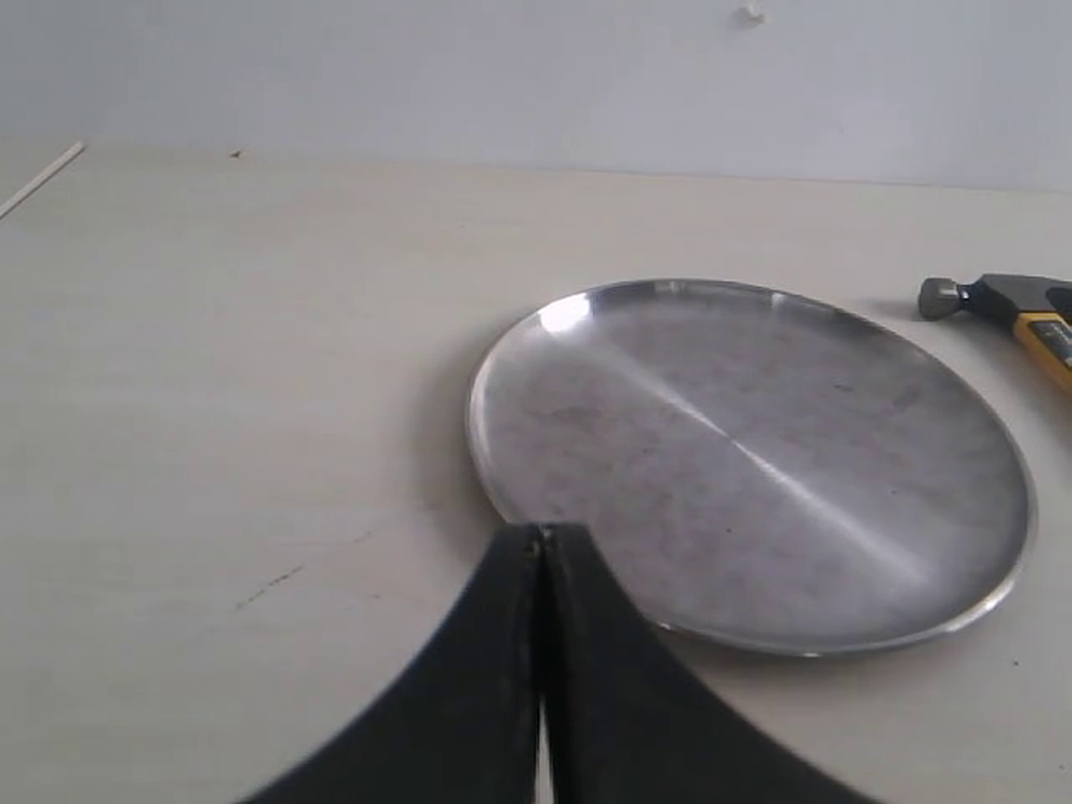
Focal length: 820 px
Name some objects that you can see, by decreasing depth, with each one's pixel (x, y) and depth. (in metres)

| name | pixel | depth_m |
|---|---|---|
| black and orange hammer | [1035, 312] | 0.477 |
| round metal tray | [764, 469] | 0.389 |

